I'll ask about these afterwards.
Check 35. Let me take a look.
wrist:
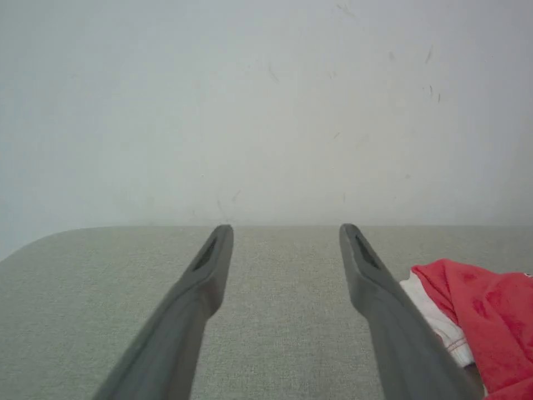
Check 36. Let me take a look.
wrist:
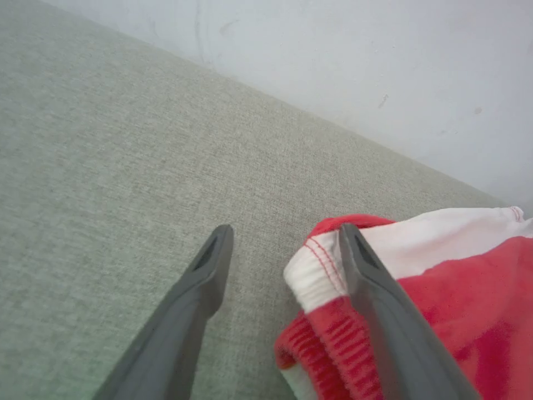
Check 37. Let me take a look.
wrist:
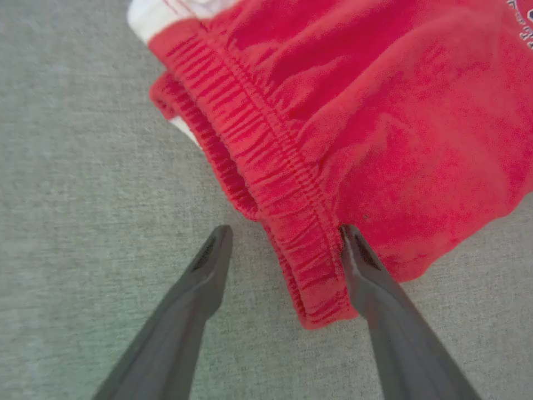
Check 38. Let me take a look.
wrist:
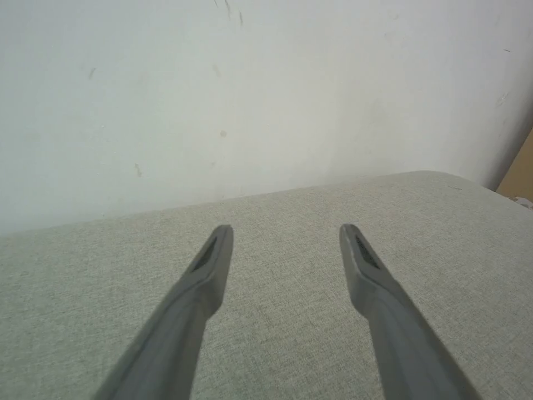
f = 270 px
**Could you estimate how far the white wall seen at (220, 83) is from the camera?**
It's 38.6cm away.

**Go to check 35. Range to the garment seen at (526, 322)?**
I'd estimate 16.4cm.

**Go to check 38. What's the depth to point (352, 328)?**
Close to 17.5cm.

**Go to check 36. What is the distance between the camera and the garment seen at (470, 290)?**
The camera is 12.1cm from the garment seen at (470, 290).

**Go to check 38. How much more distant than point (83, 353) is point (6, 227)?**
The gap is 22.1cm.

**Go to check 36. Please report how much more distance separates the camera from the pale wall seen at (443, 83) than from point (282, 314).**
Roughly 22.1cm farther from the camera.

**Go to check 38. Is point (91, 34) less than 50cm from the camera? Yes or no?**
yes

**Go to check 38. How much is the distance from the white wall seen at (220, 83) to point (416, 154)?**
Looks like 49.8cm.

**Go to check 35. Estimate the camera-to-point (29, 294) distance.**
Approximately 32.6cm.

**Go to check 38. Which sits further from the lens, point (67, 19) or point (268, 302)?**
Point (67, 19), by depth.

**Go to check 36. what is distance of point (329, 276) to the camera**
Roughly 9.6cm from the viewpoint.

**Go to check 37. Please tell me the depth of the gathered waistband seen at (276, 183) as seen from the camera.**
Estimated at 9.0cm.

